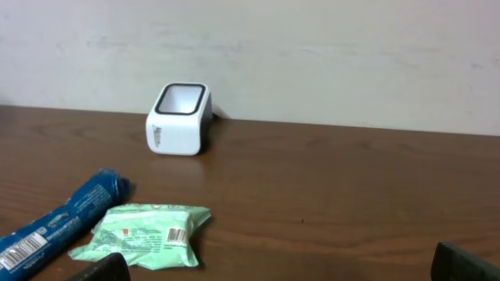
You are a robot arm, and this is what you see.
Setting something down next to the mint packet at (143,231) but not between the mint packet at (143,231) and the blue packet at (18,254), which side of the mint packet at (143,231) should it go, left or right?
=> Right
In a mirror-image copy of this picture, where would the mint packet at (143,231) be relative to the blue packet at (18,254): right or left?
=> Left
